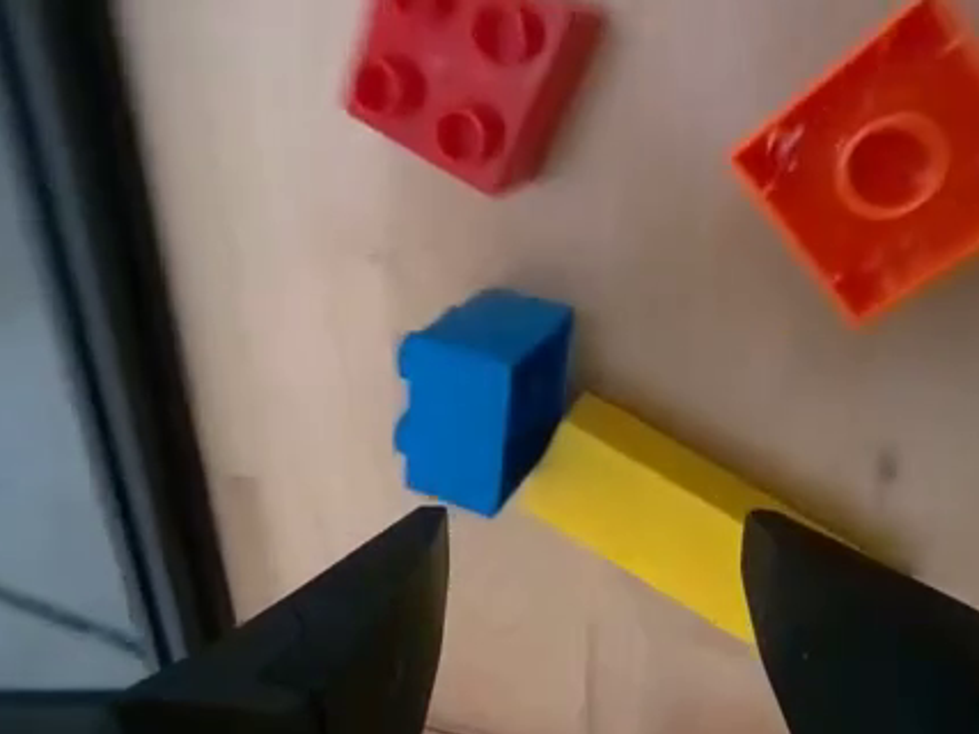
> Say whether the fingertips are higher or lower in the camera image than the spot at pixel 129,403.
In the camera image, the fingertips appear lower than the spot at pixel 129,403.
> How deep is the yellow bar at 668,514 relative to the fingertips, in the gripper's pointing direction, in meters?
0.026 meters forward.
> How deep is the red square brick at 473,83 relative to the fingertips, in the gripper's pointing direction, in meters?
0.029 meters forward.
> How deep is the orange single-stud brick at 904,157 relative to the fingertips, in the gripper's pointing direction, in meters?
0.005 meters forward.
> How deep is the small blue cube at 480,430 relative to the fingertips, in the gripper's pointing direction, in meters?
0.020 meters forward.
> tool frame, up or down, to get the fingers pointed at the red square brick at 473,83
It's up.
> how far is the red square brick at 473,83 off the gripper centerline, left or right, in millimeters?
20 millimeters left.
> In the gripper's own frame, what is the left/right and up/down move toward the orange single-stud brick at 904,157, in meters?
Go 0.038 meters right and 0.055 meters up.
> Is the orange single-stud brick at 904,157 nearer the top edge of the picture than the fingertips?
Yes.
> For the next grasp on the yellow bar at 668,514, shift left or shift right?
Right, judging by the image.
